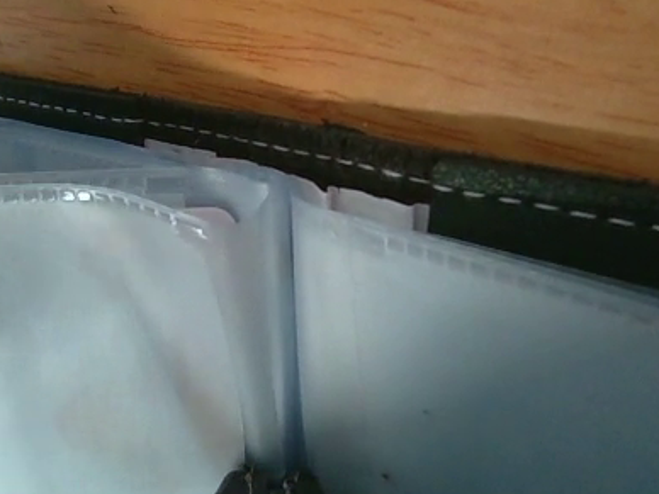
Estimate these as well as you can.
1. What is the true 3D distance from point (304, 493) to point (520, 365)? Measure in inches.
about 1.3 inches
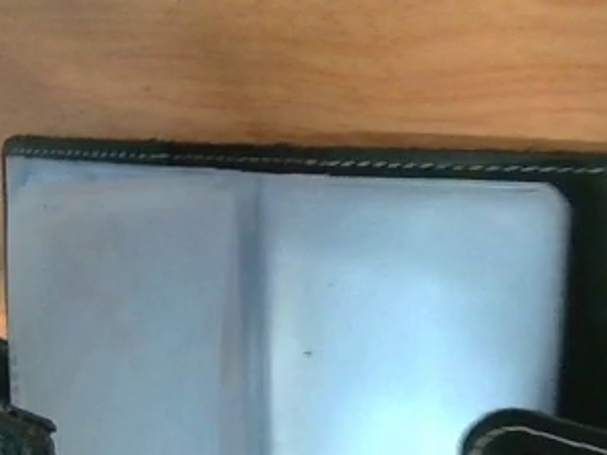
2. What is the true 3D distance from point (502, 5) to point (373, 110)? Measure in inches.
about 1.2 inches
